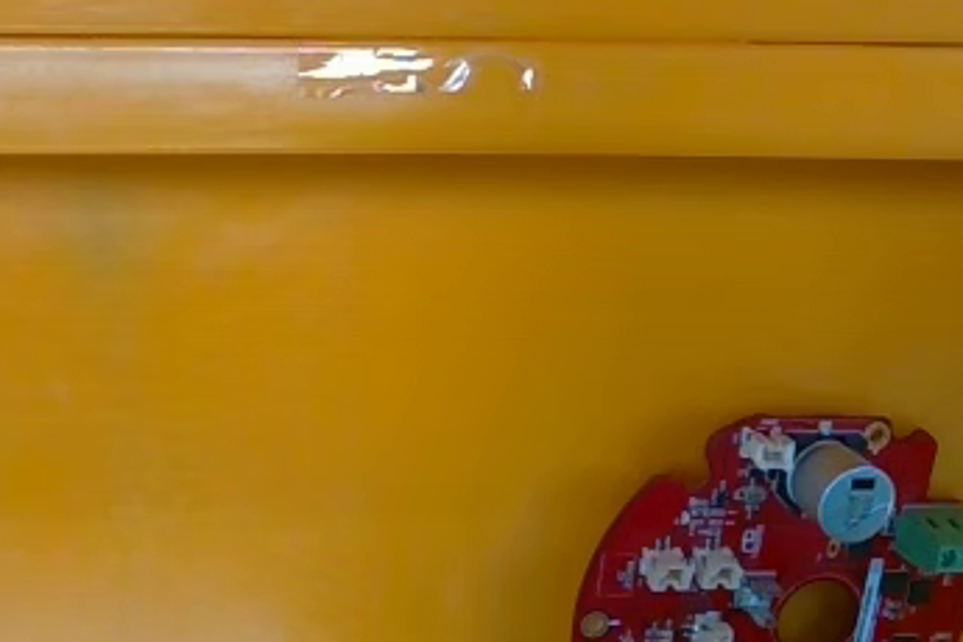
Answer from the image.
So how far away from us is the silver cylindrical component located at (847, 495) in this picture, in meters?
0.205
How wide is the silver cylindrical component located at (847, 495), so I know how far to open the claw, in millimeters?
20
